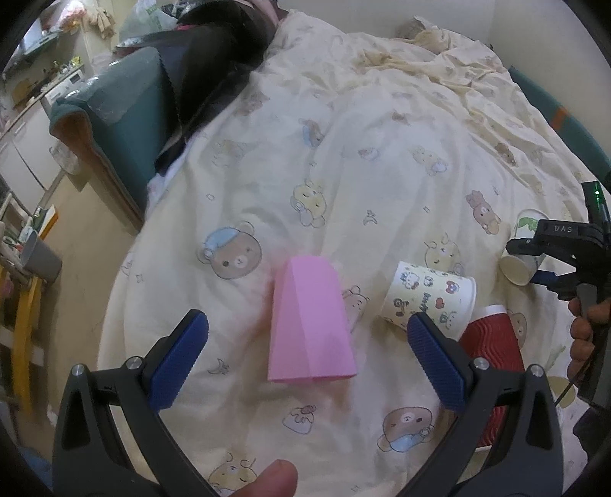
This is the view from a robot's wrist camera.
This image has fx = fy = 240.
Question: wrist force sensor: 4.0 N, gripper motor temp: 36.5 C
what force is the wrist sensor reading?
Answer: The wrist sensor reads 4.0 N.

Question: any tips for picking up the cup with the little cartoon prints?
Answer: Close the gripper gently around its side so the cup wall doesn't get crushed.

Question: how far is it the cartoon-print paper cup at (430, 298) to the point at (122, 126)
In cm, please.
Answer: Estimated: 35.9 cm.

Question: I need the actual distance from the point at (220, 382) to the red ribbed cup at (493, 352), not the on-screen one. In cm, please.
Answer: Around 22.6 cm, point to point.

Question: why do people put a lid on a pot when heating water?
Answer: The lid traps heat and steam, so the water boils sooner.

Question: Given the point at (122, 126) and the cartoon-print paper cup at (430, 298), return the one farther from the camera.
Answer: I think the point at (122, 126).

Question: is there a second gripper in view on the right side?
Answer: Yes, a black one.

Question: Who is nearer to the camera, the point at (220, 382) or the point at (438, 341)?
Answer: Closer: the point at (438, 341)

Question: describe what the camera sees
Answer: A gripper with blue pads is over a cream sheet printed with cartoon animals, with a pink tapered object and several cups on it, and another black gripper at the right.

